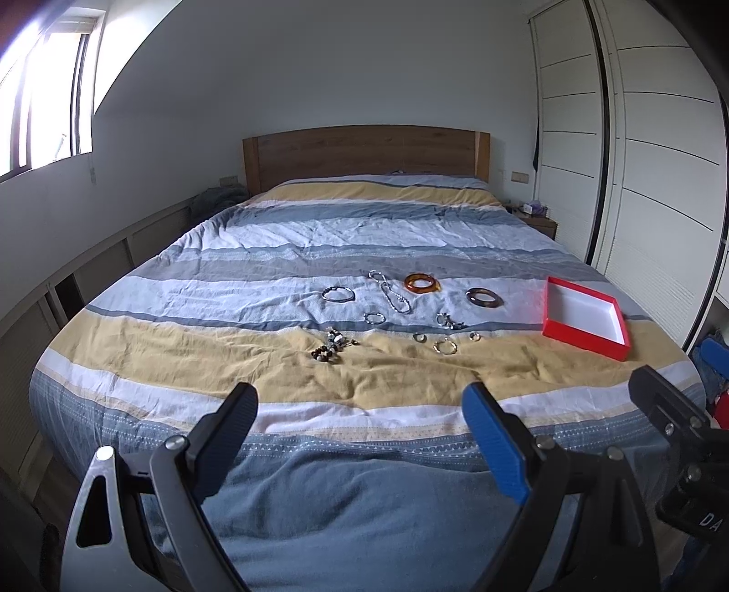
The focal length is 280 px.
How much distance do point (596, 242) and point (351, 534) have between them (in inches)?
76.55

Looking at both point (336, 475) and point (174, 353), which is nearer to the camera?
point (336, 475)

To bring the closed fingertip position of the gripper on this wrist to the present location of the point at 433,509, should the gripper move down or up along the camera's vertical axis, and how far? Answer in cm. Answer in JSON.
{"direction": "down", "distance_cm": 15.0}

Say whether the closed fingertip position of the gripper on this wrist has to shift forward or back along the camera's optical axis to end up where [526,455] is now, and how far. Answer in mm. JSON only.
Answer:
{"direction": "back", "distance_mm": 68}

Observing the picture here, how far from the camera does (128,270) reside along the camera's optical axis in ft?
4.08

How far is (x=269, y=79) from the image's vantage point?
150.5 cm

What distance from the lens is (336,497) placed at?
222 mm

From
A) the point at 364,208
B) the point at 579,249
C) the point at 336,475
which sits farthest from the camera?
the point at 579,249

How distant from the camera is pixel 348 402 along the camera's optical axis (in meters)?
0.36

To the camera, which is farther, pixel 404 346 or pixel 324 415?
pixel 404 346

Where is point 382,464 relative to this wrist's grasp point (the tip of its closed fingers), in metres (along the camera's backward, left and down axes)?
(-0.119, -0.022, 0.124)

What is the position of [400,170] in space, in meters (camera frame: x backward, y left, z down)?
(-1.836, -0.284, -0.980)

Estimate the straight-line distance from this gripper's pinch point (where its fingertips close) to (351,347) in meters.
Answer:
0.32

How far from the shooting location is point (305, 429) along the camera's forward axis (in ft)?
1.02

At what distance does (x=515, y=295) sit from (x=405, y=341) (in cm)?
31.7

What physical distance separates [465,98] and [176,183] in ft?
7.37

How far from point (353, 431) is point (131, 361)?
0.44 meters

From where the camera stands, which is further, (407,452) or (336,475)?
(407,452)

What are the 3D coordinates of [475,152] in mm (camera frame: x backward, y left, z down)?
(-1730, -853, -1149)

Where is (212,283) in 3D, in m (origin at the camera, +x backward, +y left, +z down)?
(-0.662, 0.390, -0.061)

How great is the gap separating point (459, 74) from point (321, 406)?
7.576ft

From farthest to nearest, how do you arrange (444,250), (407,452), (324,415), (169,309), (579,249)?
(579,249) > (444,250) > (169,309) > (324,415) > (407,452)

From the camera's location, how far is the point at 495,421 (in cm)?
8.2

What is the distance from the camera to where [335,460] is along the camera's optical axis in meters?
0.26

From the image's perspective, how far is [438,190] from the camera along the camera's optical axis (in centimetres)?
156.3

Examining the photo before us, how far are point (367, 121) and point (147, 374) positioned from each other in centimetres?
202.2

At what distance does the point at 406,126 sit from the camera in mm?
1677
